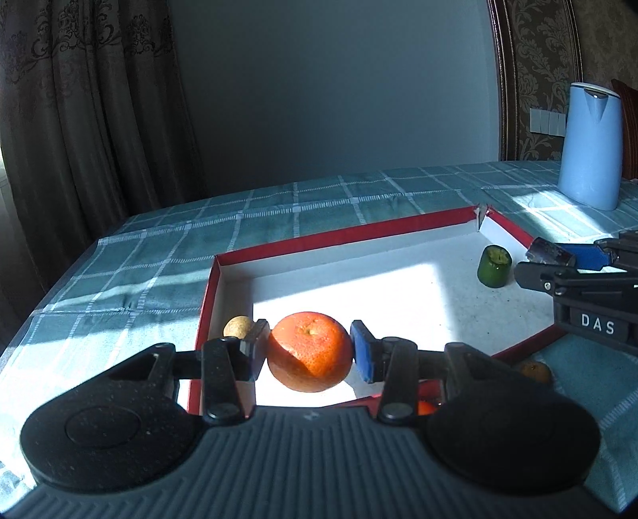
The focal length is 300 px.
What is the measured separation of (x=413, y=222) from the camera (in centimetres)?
31.6

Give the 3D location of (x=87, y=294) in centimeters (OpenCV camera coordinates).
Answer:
(-30.8, 5.8, 32.3)

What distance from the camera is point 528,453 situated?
36 millimetres

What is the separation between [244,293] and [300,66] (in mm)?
991

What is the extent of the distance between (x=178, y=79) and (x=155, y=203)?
58.1 centimetres

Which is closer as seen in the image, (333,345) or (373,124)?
(333,345)

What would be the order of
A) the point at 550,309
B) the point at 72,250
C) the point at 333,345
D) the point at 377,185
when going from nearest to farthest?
the point at 333,345 < the point at 550,309 < the point at 377,185 < the point at 72,250

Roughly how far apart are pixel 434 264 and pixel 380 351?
0.215 m

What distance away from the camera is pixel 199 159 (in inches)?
47.05

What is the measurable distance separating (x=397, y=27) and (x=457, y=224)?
91.3 centimetres

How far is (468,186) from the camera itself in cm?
47.4

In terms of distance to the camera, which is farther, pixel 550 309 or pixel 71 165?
pixel 71 165

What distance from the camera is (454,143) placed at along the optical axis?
0.968m

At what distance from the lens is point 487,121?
2.882 feet

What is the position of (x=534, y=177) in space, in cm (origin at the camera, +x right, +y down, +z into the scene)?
(48.7, -16.4, 49.8)

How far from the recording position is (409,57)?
0.850 meters

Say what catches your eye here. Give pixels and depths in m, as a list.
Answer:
- green chunk [495, 266]: 0.234 m
- red tray [207, 296]: 0.240 m
- small tan fruit [236, 326]: 0.199 m
- orange [309, 350]: 0.123 m

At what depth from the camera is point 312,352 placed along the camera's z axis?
0.123 m
